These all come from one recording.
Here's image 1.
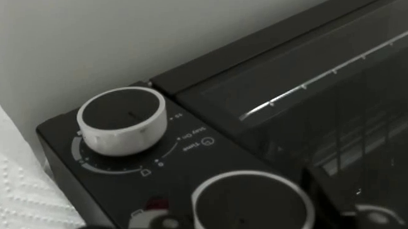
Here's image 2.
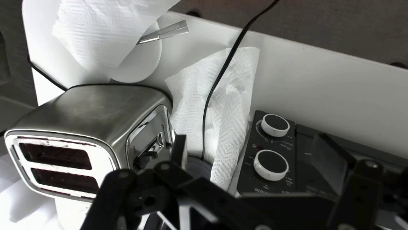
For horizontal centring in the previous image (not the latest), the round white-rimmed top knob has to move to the right.
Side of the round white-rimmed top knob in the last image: right.
